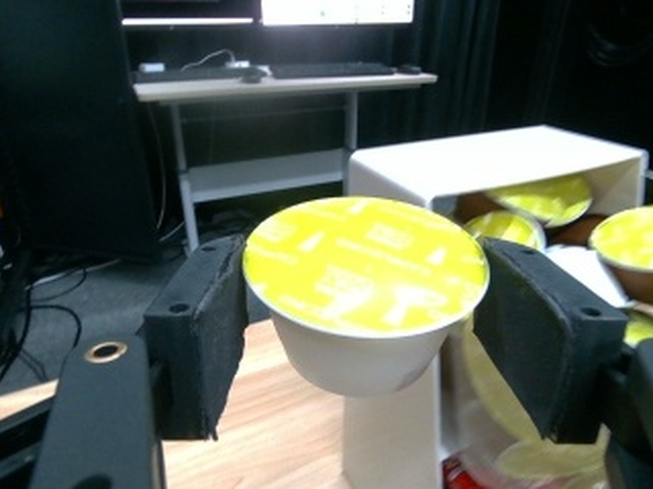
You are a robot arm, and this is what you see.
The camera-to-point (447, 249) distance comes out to 3.8 inches.
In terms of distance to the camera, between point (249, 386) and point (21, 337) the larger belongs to point (21, 337).
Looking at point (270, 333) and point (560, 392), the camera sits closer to point (560, 392).
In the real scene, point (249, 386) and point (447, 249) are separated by 14.1 inches, point to point.
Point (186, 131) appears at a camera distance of 66.2 inches.
